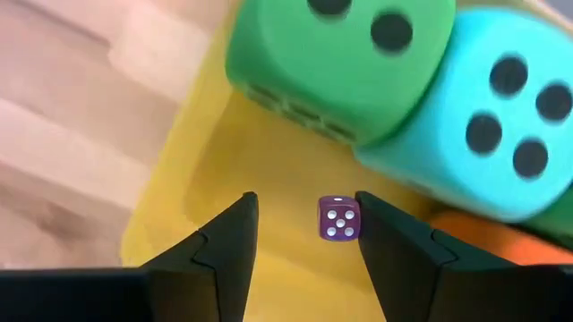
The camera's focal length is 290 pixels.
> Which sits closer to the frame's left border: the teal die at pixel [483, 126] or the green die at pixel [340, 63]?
the green die
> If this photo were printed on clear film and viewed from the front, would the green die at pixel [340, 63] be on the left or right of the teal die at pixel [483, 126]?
left
